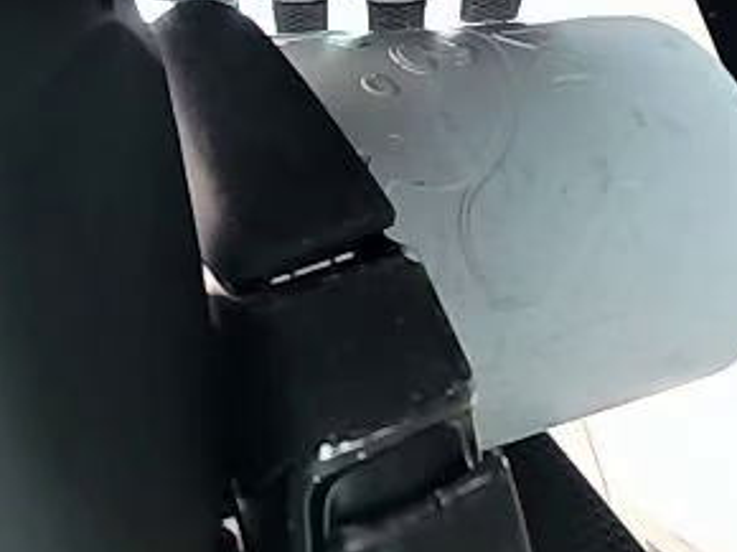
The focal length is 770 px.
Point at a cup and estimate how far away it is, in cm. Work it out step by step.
Position in the image: (578, 209)
Edge pixels: (491, 28), (674, 386)
Apparent size = √((674 − 491)² + (386 − 28)²) = 402 px
Real size ≈ 5.7 cm
Distance from the camera = focal length × real size ÷ apparent size = 770 × 5.7 ÷ 402 = 10.9 cm
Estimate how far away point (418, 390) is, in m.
0.07
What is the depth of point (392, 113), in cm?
10.5
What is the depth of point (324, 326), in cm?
6.8
